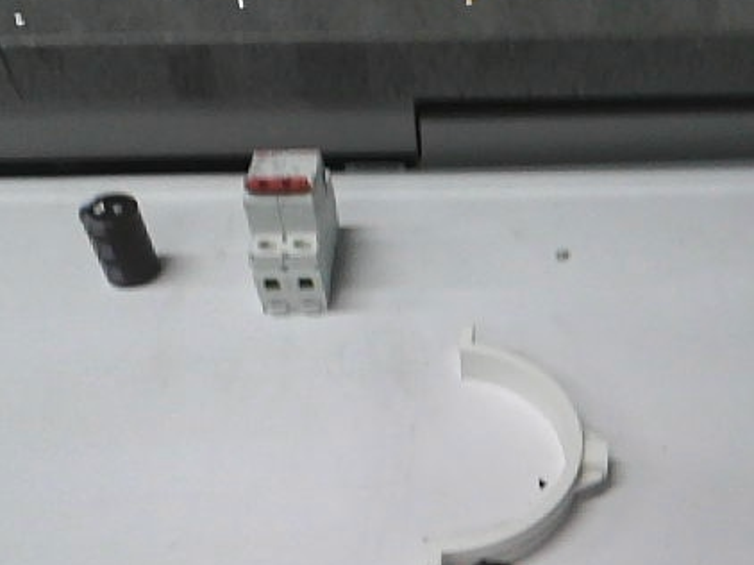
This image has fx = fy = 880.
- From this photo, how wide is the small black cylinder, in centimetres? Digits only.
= 2.8
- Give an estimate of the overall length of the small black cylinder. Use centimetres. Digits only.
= 5.0
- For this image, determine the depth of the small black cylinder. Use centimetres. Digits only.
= 46.2
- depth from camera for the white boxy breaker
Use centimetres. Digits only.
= 44.1
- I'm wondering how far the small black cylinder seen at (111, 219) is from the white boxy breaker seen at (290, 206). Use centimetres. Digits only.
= 9.9
